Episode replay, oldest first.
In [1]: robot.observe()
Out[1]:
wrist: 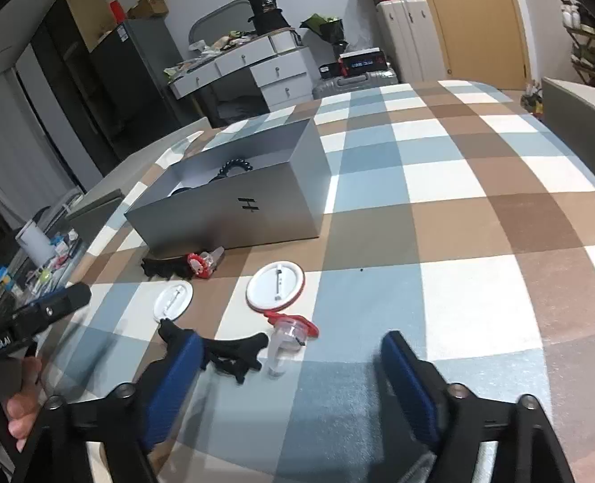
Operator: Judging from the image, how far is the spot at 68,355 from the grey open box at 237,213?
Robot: 248mm
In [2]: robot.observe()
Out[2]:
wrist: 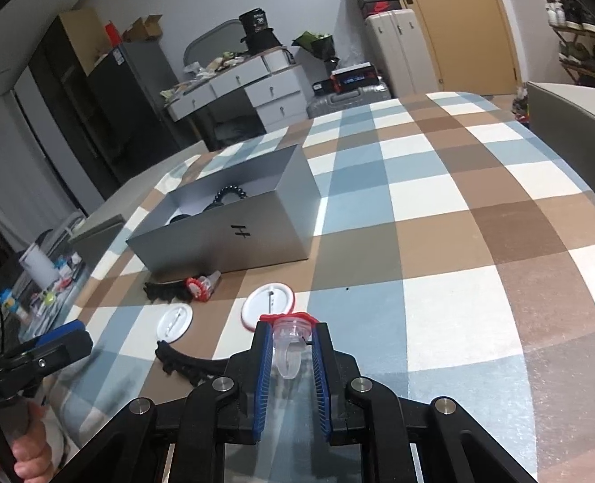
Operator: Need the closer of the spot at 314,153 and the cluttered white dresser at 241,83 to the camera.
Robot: the spot at 314,153
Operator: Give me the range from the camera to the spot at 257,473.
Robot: 101mm
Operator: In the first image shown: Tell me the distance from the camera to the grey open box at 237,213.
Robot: 204mm
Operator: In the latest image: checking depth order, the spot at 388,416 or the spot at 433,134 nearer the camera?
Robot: the spot at 388,416
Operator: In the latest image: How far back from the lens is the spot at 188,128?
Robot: 1975mm
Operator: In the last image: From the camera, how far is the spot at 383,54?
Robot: 1258mm
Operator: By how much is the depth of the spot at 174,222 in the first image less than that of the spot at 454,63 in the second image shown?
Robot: 1304mm
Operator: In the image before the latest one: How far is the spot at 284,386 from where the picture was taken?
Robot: 127mm
